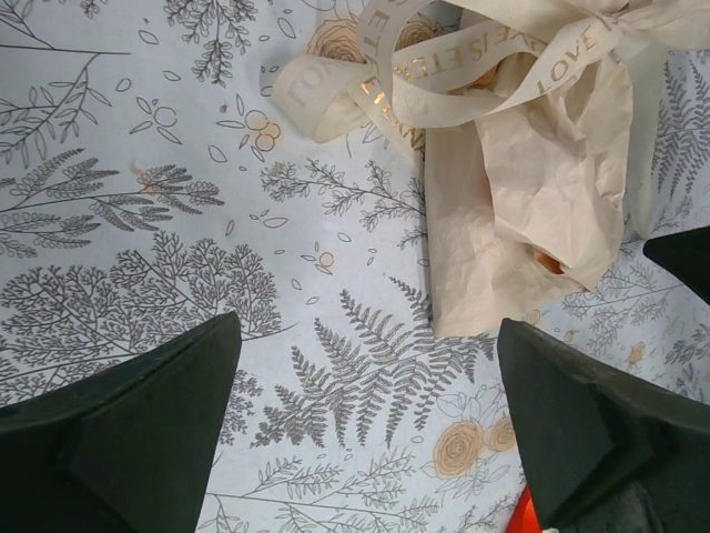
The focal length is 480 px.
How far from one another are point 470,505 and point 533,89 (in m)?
0.267

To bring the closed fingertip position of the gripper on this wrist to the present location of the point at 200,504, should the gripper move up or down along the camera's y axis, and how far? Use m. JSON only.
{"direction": "down", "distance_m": 0.039}

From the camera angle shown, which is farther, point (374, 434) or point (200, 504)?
point (374, 434)

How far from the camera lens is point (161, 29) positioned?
0.188 m

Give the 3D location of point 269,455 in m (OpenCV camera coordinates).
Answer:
(-0.044, 0.096, 0.243)

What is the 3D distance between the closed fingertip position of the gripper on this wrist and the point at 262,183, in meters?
0.100

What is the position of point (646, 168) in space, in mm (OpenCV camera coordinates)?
(212, -71, 336)

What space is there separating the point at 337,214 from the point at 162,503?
0.522 feet

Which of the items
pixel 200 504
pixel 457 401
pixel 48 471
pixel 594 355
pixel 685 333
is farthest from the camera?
pixel 685 333

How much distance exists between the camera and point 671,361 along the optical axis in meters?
0.402

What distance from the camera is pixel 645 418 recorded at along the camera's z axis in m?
0.070

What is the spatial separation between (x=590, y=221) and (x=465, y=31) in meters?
0.108

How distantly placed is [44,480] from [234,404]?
17.1cm

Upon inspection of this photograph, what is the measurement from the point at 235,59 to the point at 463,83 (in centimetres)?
10.4

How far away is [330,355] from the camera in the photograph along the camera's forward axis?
0.248 meters

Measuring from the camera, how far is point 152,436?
0.094 m

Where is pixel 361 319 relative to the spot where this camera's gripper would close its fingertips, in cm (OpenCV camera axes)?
(-0.1, 0.8, 10.4)

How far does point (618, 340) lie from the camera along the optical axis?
14.16 inches

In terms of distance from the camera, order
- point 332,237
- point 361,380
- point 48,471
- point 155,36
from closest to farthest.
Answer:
1. point 48,471
2. point 155,36
3. point 332,237
4. point 361,380

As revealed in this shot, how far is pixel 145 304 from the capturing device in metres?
0.204

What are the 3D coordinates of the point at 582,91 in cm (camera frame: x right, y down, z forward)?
(12.1, -9.3, 24.8)

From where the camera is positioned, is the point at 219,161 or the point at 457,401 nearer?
the point at 219,161

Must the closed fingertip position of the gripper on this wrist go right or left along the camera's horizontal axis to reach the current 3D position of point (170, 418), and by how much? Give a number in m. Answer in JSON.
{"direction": "left", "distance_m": 0.044}

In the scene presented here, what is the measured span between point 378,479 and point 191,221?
182 millimetres

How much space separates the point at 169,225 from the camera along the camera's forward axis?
0.203m

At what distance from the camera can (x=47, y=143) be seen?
17.9cm

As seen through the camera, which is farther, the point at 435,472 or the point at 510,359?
the point at 435,472
